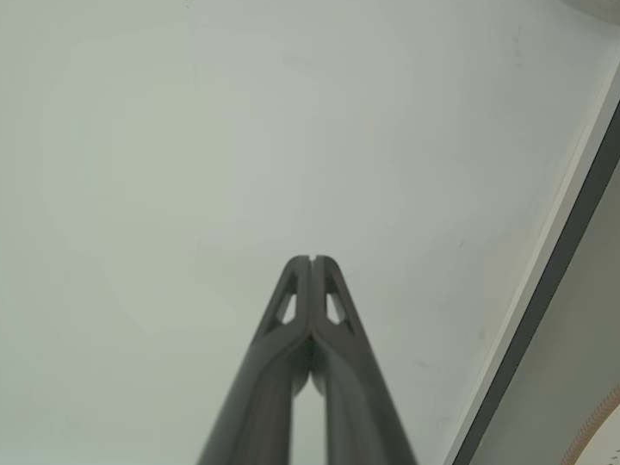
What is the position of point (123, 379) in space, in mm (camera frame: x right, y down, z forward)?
(-358, 282, 800)

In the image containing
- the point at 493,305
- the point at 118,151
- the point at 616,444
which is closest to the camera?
the point at 616,444

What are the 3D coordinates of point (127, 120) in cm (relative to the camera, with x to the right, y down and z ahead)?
(-24.1, -14.8, 55.7)

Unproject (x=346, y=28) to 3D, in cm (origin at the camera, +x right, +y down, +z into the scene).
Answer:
(4.4, -24.6, 51.0)

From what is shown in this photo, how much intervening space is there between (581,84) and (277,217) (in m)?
0.46

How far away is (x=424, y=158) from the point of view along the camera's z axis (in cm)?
60.0

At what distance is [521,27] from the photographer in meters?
0.52

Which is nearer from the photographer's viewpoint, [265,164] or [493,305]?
[265,164]

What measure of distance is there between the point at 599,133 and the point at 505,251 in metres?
0.22

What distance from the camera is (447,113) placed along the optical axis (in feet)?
1.86

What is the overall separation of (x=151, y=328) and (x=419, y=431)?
62.4 centimetres

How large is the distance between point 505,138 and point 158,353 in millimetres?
685

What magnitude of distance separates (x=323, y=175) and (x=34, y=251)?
0.47 metres

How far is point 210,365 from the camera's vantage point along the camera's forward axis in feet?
2.60

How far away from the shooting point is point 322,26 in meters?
0.51

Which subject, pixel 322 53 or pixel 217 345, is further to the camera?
pixel 217 345

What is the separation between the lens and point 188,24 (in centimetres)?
50.2

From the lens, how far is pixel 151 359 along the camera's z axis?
2.545ft

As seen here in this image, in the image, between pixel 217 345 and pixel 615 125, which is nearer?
pixel 615 125

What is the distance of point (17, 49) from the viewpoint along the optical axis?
51.0 centimetres

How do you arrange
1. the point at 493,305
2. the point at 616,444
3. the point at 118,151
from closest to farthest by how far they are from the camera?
the point at 616,444, the point at 118,151, the point at 493,305

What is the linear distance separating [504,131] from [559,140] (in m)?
0.09

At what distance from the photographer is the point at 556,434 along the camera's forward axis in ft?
2.32
